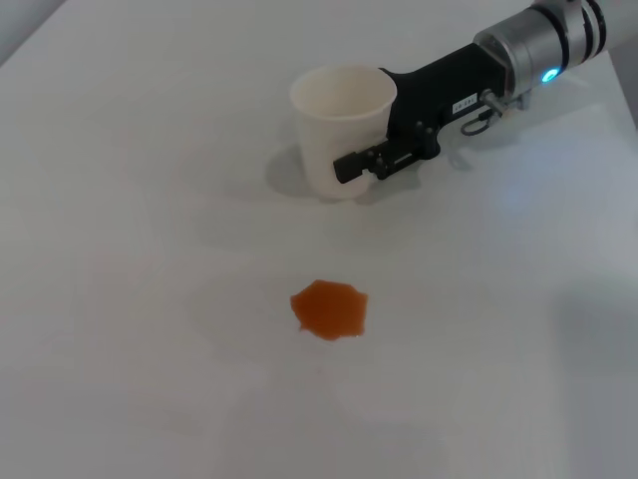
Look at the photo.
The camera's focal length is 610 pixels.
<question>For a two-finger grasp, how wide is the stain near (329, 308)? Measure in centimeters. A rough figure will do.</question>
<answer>5</answer>
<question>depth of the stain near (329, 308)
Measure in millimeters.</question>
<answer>391</answer>
